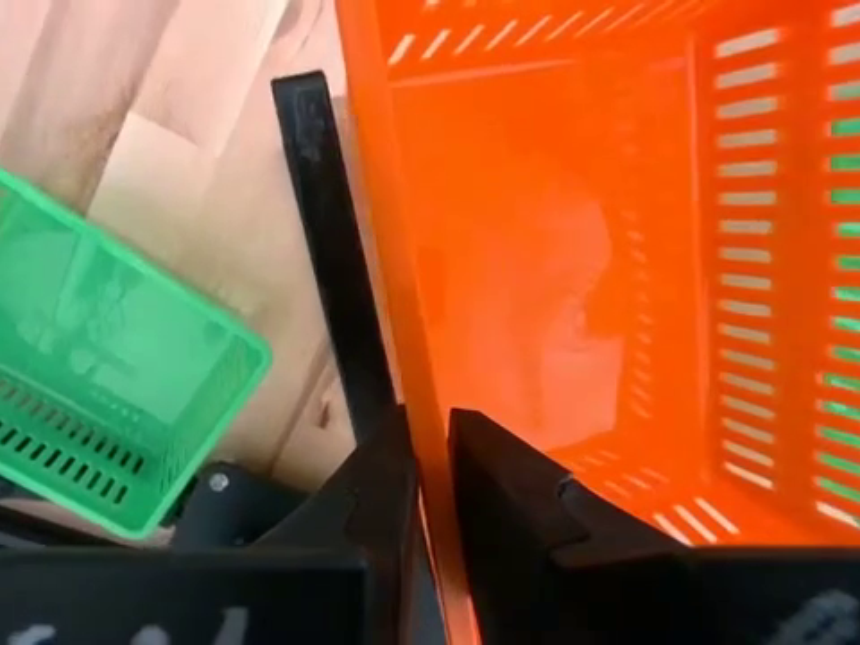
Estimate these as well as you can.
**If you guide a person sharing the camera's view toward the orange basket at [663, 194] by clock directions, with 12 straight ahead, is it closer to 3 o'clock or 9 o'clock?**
3 o'clock

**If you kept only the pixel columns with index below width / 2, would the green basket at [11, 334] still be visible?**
yes

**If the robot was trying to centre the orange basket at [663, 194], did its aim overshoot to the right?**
no

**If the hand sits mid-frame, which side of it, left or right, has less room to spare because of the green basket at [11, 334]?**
left

